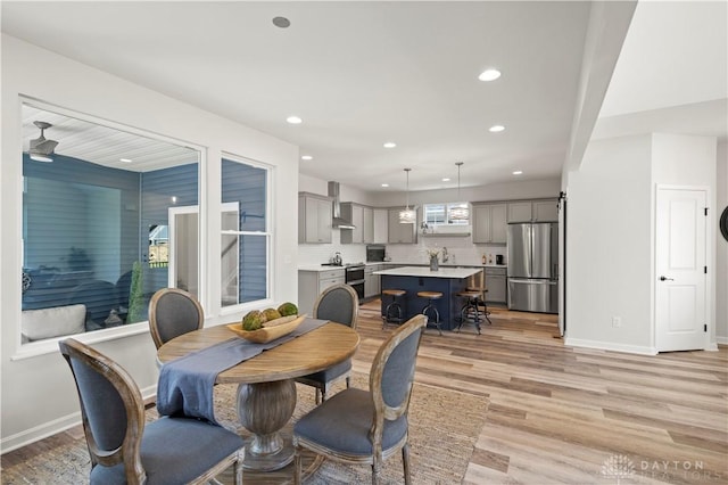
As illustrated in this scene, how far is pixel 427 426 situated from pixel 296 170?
348cm

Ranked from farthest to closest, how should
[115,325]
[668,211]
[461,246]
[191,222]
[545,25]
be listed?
[461,246] > [668,211] > [191,222] > [115,325] > [545,25]

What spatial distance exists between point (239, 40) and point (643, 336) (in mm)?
5274

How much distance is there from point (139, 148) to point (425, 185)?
5.92 m

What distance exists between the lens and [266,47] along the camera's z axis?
7.70 ft

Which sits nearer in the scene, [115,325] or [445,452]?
[445,452]

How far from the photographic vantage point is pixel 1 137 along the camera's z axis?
2211mm

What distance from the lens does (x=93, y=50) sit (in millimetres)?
2420

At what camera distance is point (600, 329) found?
4.42 metres

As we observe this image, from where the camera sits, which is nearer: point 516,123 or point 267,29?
point 267,29

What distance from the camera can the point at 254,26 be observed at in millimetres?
2125

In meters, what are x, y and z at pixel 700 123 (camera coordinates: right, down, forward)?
(3.71, -1.31, 3.79)

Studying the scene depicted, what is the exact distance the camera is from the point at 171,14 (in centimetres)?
201

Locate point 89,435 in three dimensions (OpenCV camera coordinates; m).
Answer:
(-1.12, 0.79, 1.40)

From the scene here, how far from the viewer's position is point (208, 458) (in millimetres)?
1458

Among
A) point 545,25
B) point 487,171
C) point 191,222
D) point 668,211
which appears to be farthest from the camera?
point 487,171

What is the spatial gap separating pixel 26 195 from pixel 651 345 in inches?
249

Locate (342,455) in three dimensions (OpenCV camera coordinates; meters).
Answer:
(-0.10, 0.99, 1.60)

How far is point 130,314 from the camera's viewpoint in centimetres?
308

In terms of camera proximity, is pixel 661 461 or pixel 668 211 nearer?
pixel 661 461

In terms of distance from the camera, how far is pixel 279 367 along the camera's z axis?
1632mm

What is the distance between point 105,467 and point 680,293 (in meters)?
5.75

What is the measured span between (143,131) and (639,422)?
470 centimetres
